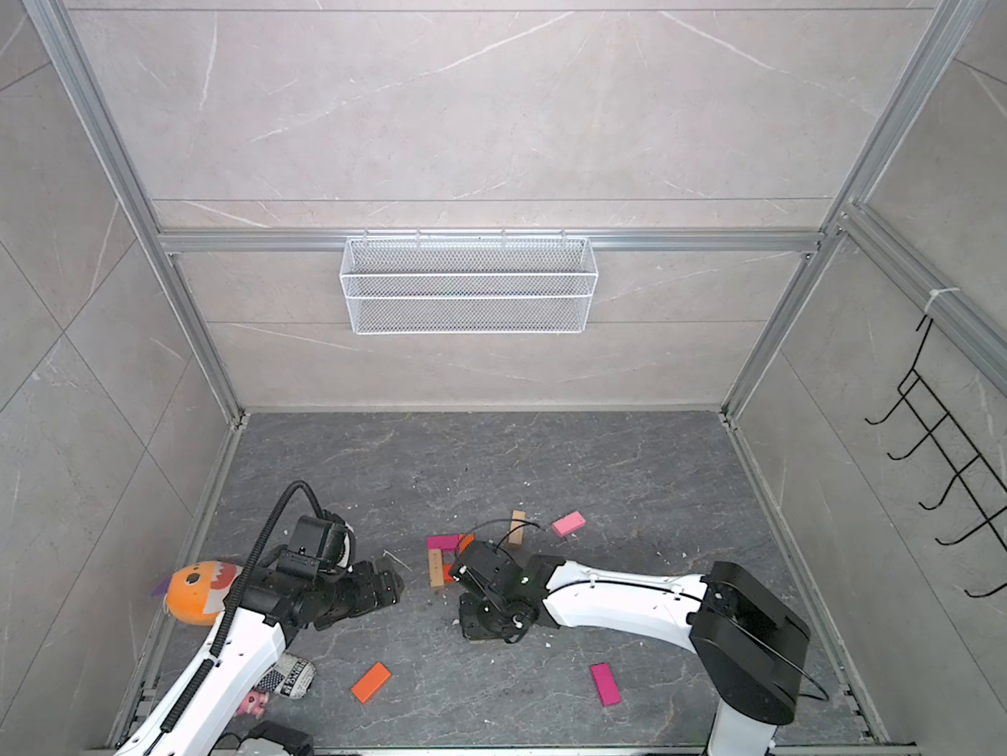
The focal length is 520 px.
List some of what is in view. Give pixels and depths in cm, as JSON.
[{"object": "orange block", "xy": [378, 674], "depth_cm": 84.0}, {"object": "magenta block", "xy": [609, 695], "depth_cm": 83.0}]
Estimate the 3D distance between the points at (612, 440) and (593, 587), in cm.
66.3
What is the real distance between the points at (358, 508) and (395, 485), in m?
0.09
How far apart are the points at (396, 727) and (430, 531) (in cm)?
35.0
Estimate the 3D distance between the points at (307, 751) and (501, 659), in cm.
33.2
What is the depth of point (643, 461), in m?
1.14
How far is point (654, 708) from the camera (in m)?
0.82
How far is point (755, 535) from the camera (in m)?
1.02
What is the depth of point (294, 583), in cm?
55.9
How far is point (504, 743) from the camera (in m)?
0.79
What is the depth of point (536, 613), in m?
0.63
